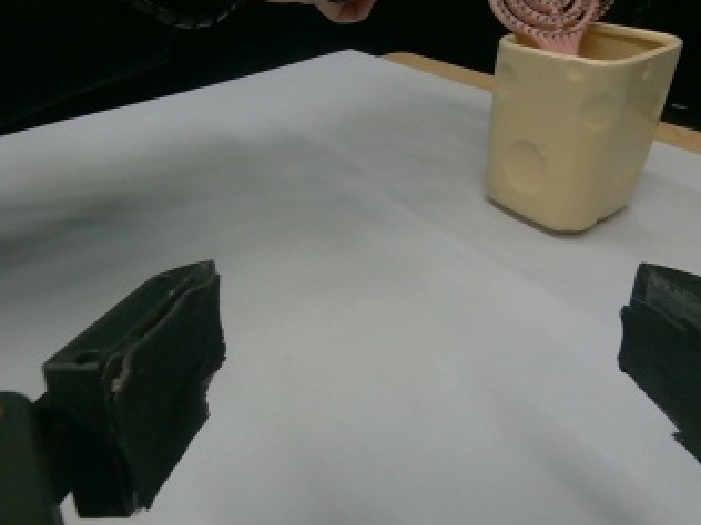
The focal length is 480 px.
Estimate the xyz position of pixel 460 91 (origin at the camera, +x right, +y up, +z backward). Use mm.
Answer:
(122, 189, -528)

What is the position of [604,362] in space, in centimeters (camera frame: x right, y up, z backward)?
(12.0, -4.7, -22.2)

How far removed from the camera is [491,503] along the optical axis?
0.176m

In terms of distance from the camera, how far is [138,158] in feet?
1.464

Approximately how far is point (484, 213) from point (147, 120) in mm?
380

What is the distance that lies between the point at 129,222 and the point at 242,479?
232 mm

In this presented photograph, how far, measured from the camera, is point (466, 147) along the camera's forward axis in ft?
1.367

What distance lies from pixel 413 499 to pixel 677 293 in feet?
0.454

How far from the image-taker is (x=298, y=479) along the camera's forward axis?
0.191m

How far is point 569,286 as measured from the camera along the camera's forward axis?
265 millimetres

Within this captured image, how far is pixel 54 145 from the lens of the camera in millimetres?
486

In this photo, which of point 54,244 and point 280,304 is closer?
point 280,304

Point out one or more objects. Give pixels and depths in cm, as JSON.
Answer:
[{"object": "cup", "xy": [575, 129], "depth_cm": 25.6}, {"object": "brush", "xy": [551, 21], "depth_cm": 27.3}]

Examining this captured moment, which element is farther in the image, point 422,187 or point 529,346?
point 422,187

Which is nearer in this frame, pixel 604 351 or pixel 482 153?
pixel 604 351

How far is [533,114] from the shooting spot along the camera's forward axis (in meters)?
0.272

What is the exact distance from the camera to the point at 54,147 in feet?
1.571

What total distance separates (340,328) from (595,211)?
174 mm
